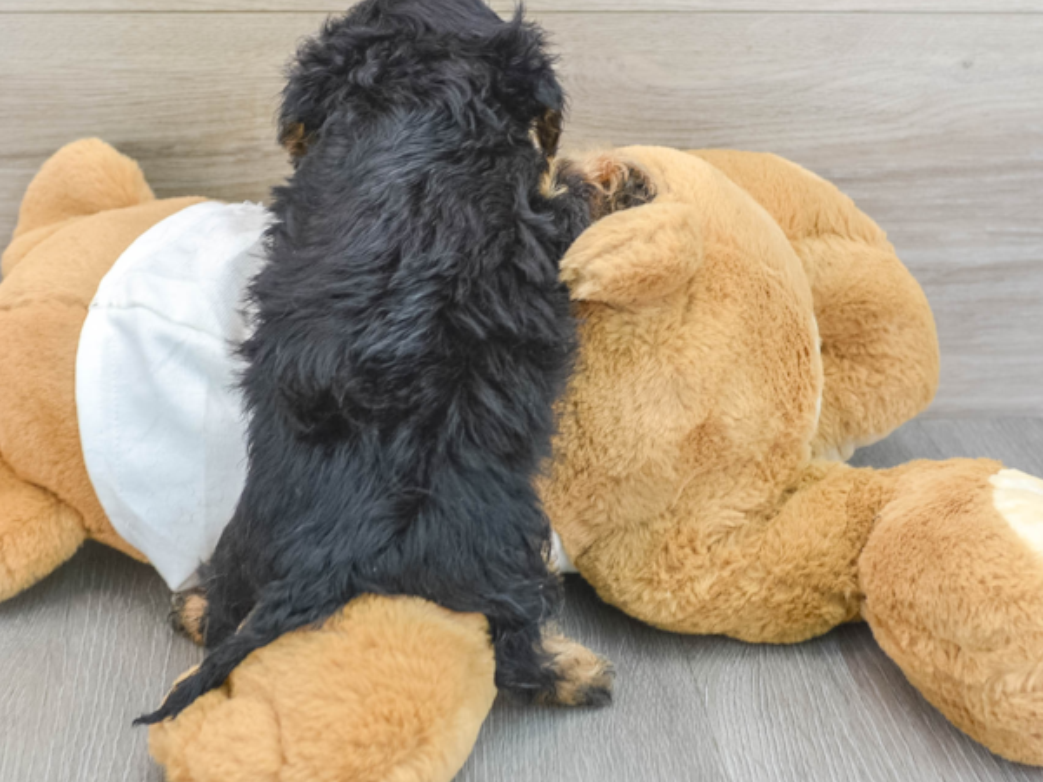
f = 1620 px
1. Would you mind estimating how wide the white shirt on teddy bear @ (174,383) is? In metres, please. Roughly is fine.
0.17
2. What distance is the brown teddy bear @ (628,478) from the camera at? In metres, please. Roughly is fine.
0.71
